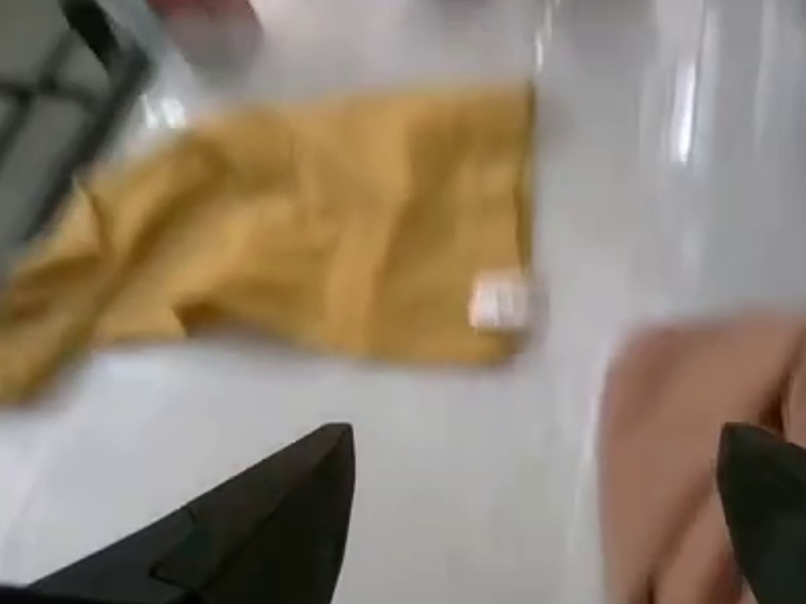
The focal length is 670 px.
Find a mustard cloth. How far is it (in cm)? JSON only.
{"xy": [315, 222], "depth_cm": 47.1}
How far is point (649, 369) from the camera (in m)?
0.38
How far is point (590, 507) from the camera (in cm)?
36.8
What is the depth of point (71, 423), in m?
0.44
